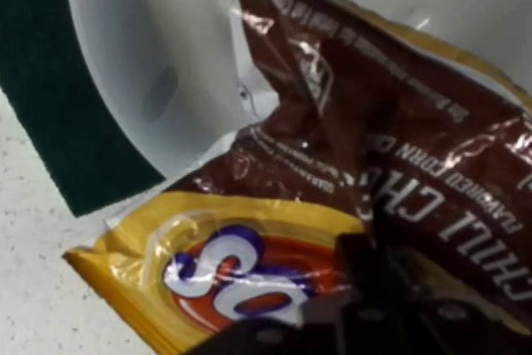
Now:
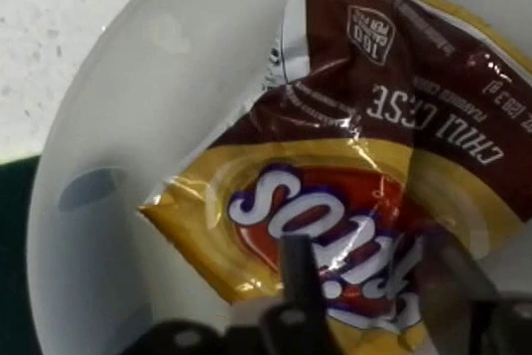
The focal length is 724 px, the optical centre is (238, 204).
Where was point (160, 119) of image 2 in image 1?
out of view
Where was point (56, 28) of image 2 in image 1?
out of view
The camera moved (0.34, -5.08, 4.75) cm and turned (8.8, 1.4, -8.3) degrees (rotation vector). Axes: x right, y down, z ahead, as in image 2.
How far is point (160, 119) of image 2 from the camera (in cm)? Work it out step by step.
Match in image 1: out of view, so can't triangulate
Estimated depth: about 25.0 cm
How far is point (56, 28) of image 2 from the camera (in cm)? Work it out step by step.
Match in image 1: out of view, so can't triangulate
Estimated depth: about 26.0 cm
